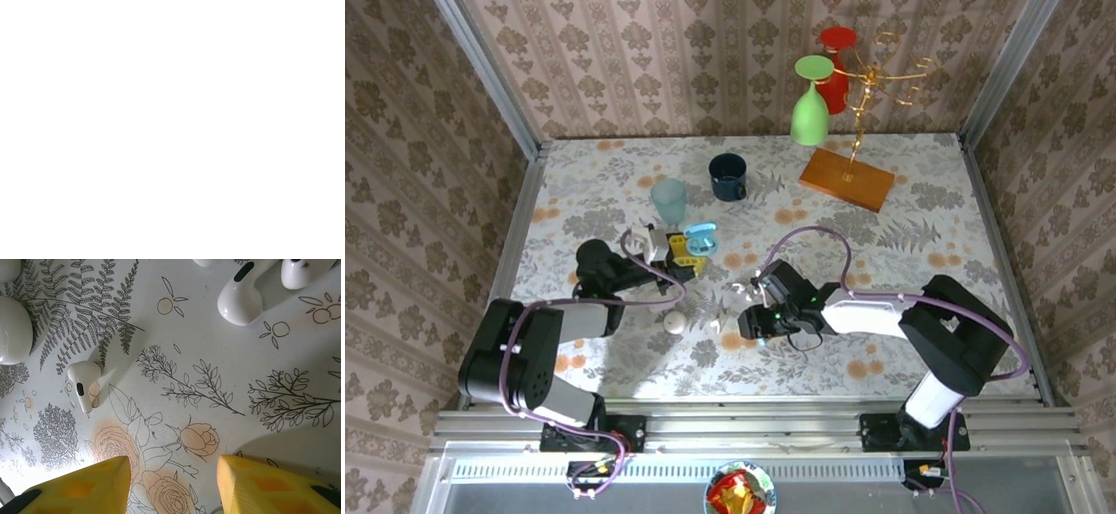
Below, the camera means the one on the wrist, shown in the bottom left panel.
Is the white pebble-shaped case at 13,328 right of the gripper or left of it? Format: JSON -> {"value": "left"}
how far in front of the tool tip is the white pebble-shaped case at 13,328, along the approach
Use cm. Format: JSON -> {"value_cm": 7.8}
